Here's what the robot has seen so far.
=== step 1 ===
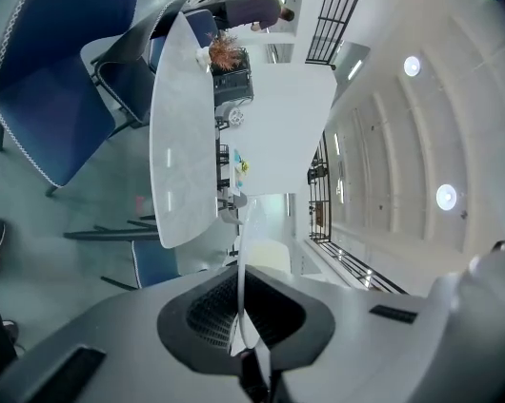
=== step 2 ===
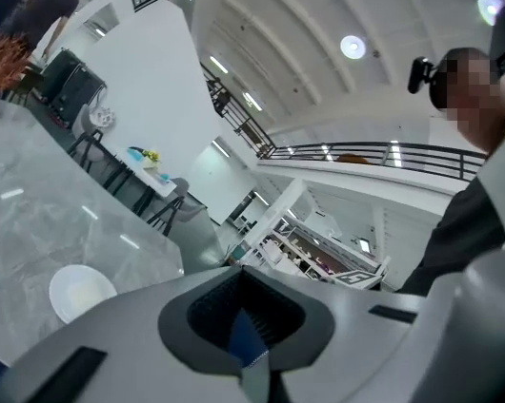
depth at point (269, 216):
2.84 m
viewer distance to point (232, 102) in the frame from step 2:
4.31 m
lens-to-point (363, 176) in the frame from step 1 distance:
5.63 m
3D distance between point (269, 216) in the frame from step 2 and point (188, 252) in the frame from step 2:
1.62 m
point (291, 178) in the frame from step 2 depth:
3.22 m
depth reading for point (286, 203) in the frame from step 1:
5.91 m
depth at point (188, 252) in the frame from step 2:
2.20 m
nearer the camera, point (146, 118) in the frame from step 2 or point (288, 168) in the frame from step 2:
point (146, 118) in the frame from step 2
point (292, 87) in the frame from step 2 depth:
4.77 m
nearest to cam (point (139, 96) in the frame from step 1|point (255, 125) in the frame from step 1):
point (139, 96) in the frame from step 1
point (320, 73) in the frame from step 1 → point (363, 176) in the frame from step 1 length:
4.66 m
